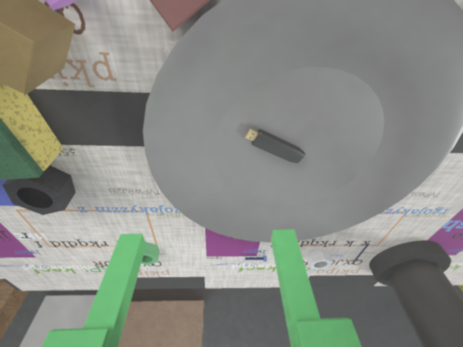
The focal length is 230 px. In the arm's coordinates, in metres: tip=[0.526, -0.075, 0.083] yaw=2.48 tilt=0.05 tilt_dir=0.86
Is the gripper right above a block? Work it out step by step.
Block: at (31, 44)
Going straight down, the gripper lands at: (212, 155)
Error right in the image: about -0.070 m
Error up in the image: about 0.087 m
Image right, in the arm's axes = (cos(yaw), sin(yaw)) = (cos(2.48), sin(2.48)) = (-0.789, 0.614)
Image up, in the arm's axes = (-sin(yaw), cos(yaw)) = (-0.614, -0.789)
Move = error right * image right + error up * image up = -0.070 * (-0.789, 0.614) + 0.087 * (-0.614, -0.789) = (0.002, -0.112) m
New position = tip + move = (0.526, -0.075) + (0.002, -0.112) = (0.528, -0.187) m
Distance to move = sqrt(0.002^2 + (-0.112)^2) = 0.112 m
Lined up (within 0.02 m)? 0.112 >= 0.02, so no
